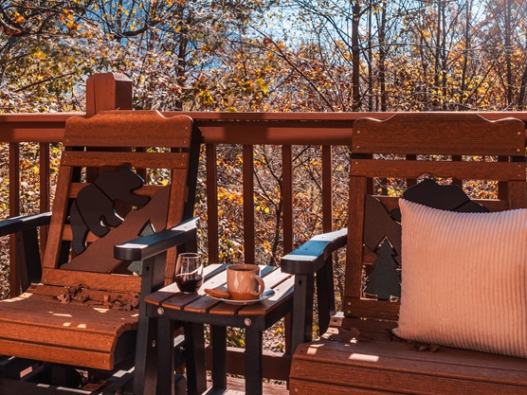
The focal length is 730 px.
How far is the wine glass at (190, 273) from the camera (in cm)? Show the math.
Edge pixels: (189, 252), (189, 293)
Physical size ≈ 12.9 cm
Size in pixels = 293 − 252 = 41 px
Distance = focal length × physical size / size in pixels = 730 × 12.9 / 41 = 229.7 cm
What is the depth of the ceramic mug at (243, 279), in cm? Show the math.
Edge pixels: (226, 283), (264, 283)
Physical size ≈ 11.4 cm
Size in pixels = 264 − 226 = 38 px
Distance = focal length × physical size / size in pixels = 730 × 11.4 / 38 = 219.0 cm
